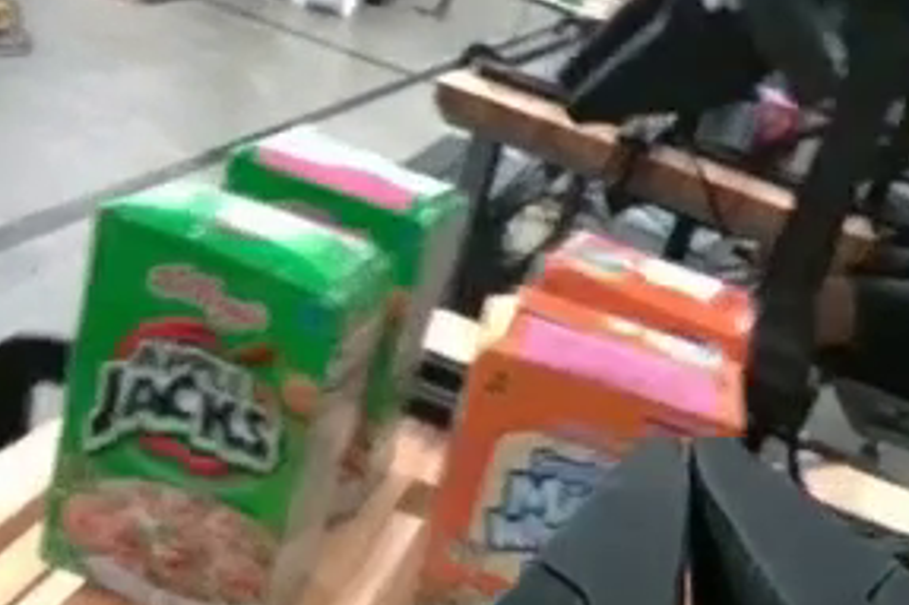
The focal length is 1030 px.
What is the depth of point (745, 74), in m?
0.409
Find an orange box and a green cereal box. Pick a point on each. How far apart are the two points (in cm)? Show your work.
Orange box: pixel (606, 277), depth ≈ 33.2 cm
Green cereal box: pixel (239, 292), depth ≈ 27.4 cm
Gap across the image ≈ 9.9 cm
Depth gap = 33.2 − 27.4 = 5.8 cm
Total distance = √(gap across the image² + depth gap²) = √(9.9² + 5.8²) = 11.5 cm
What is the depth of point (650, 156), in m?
1.709
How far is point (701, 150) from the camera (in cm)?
174.5
